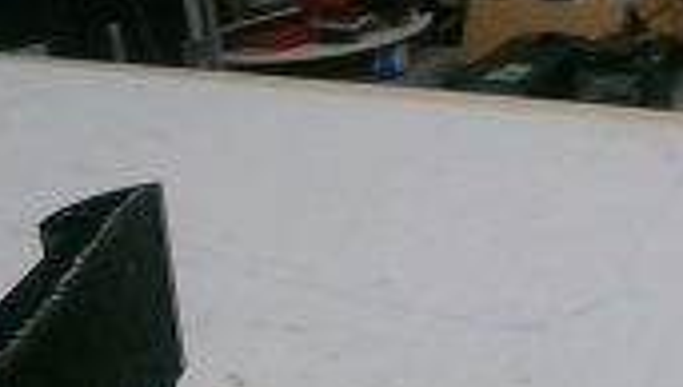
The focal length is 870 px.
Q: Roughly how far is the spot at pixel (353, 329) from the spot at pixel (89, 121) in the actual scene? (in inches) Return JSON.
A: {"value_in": 11.6}
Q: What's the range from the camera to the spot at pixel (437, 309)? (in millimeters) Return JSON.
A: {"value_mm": 281}
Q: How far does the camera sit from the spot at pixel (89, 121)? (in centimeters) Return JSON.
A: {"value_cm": 51.7}
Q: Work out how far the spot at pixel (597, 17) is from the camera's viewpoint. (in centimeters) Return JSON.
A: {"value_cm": 244.2}
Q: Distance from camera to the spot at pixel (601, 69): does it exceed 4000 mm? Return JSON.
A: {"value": false}
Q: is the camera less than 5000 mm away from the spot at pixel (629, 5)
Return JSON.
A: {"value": true}
